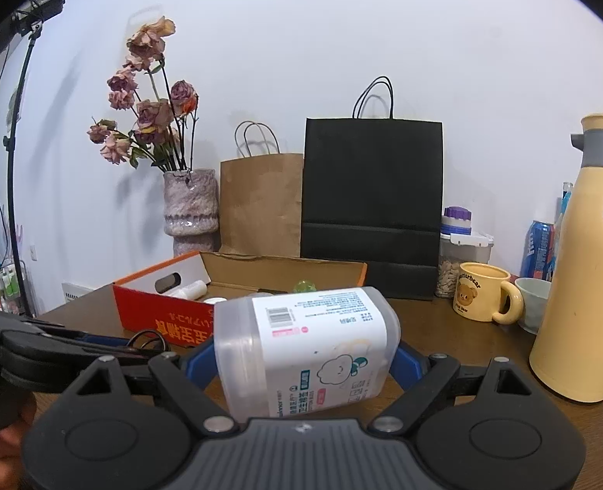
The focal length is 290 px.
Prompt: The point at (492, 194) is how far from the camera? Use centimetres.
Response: 52.6 cm

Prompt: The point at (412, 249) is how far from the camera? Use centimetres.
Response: 48.5 cm

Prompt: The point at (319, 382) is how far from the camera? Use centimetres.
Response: 10.8 cm

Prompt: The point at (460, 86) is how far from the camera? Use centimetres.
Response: 49.8 cm

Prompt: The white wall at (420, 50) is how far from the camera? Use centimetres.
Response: 50.3 cm

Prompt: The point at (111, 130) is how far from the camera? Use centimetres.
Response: 59.9 cm

